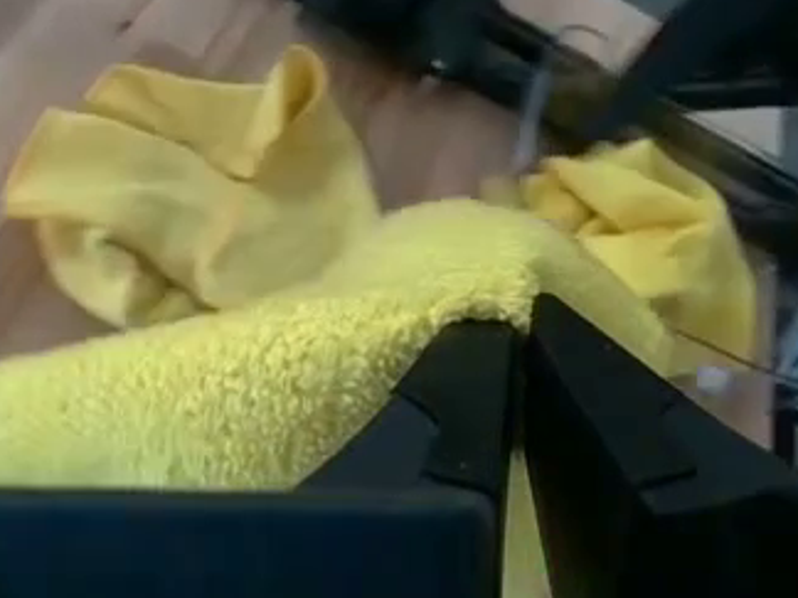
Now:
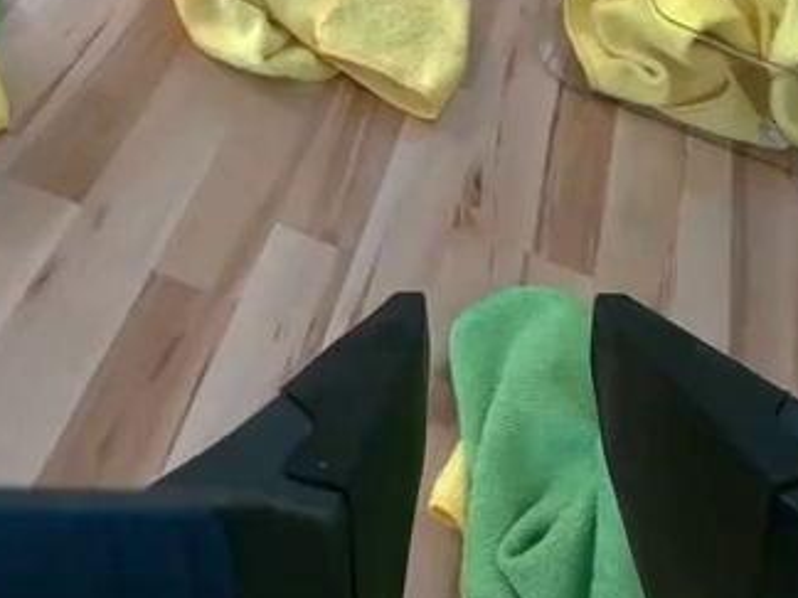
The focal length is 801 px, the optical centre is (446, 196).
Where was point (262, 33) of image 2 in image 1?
[131, 286]
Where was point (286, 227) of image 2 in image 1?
hidden
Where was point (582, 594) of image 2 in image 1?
out of view
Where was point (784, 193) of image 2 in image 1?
hidden
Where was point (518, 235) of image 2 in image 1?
hidden
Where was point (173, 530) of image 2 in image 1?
on the gripper
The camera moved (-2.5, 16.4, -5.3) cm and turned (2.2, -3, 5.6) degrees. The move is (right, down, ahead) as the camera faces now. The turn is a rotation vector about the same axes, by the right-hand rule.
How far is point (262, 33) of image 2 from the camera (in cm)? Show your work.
Same point in image 1: (131, 286)
Lens distortion: small
Corrected for the turn = (131, 286) rotated by (-2.2, 3, -5.6) degrees = (188, 343)
Shift in y = 343 - 33 = 310 px
Pixels from centre = 343 - 196 = 147 px
Depth = (focal length · move down - pixels from centre · move ahead) / shift = (801 · 16.4 - 147 · (-5.3)) / 310 = (13136.4 - (-779.1)) / 310 = 13915.5 / 310 = 44.9 cm
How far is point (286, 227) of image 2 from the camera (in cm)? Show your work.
Same point in image 1: hidden, so can't triangulate
Depth by eye ≈ 41.5 cm
